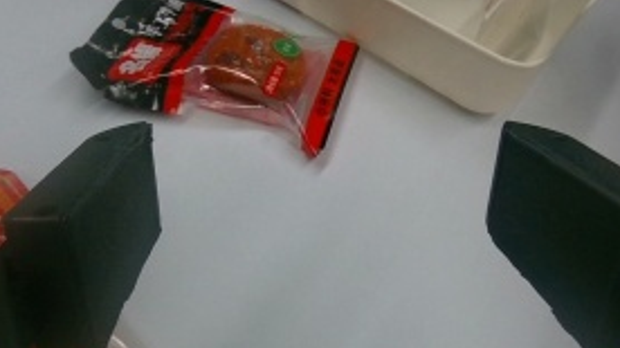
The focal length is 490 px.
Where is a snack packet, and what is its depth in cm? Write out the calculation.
Position in the image: (176, 50)
Opposite edges: (104, 21), (336, 112)
Span in the image = √((336 - 104)² + (112 - 21)²) = 249 px
Real span ≈ 15.5 cm
Depth = focal length · real span / span in the image = 490 · 15.5 / 249 = 30.5 cm
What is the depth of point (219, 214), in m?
0.25
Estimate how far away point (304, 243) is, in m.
0.25
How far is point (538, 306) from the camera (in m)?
0.24
